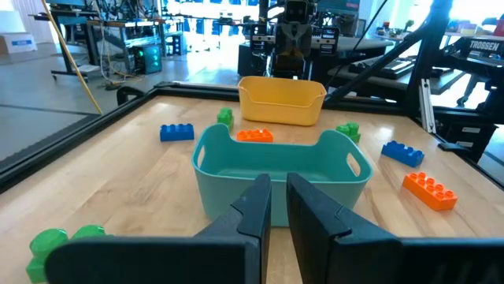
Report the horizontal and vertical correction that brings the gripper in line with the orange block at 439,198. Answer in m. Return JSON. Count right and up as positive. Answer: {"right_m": 0.242, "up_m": -0.131}
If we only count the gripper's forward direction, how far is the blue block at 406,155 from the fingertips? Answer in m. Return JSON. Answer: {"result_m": 0.329}
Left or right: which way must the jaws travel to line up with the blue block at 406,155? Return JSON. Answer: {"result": "right"}
